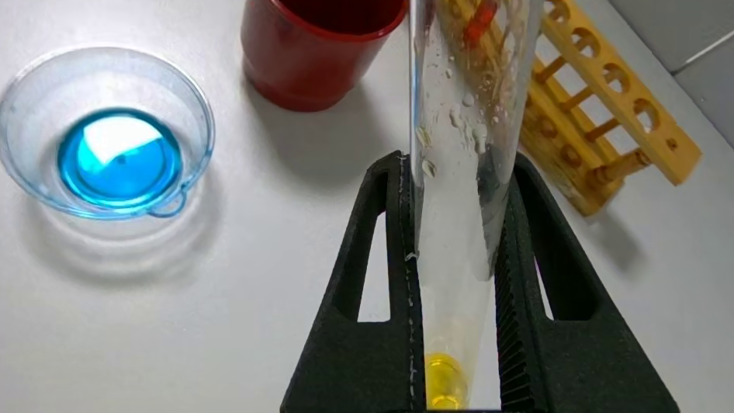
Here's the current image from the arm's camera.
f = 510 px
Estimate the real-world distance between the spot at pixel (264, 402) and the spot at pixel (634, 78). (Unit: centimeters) Just about 28.9 centimeters.
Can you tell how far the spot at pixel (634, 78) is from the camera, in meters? Looks like 0.307 meters.
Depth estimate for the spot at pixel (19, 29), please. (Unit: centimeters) About 27.7 centimeters.
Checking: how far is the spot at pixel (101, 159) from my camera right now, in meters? Around 0.271 meters.
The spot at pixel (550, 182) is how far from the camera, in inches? Its depth is about 14.7 inches.
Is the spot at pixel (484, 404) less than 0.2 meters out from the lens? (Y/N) N.
